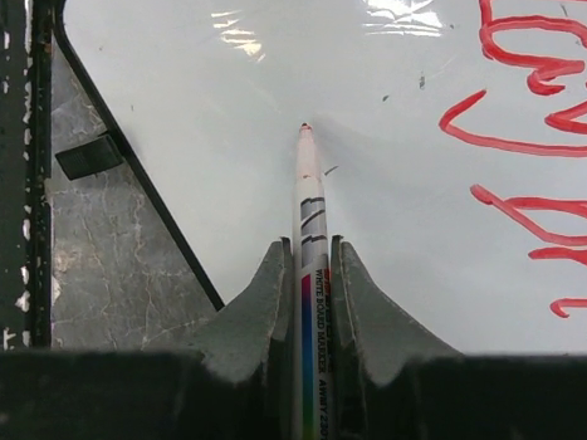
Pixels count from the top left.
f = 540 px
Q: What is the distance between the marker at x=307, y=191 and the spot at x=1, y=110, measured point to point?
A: 0.156 m
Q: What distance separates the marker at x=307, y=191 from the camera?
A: 0.163 m
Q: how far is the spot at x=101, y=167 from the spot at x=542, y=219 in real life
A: 0.170 m
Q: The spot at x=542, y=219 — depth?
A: 0.181 m
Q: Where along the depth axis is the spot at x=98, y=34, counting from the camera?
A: 0.212 m
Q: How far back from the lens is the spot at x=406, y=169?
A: 0.191 m
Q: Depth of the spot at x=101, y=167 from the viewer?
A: 0.225 m
